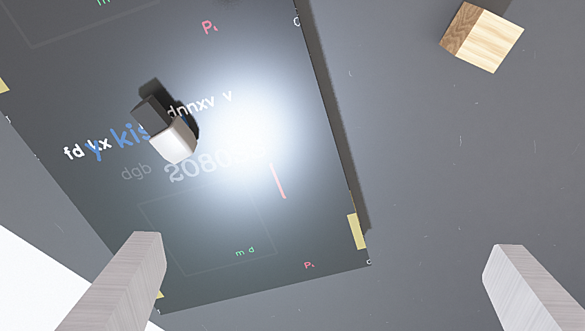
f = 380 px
1. Am I right that the spot at pixel (422, 167) is closer to the camera than the book @ (238, 113), or not?
Options: Yes | No
No
2. Check whether the distance from the camera to the cube @ (480, 36) exceeds 6 in.
Options: Yes | No
Yes
3. What's the range from the camera to the plug @ (165, 130)?
Options: 8 in | 3 in | 13 in | 5 in
8 in
4. Depth of the spot at pixel (560, 228) from the viewer?
Options: 12 in | 3 in | 6 in | 2 in
12 in
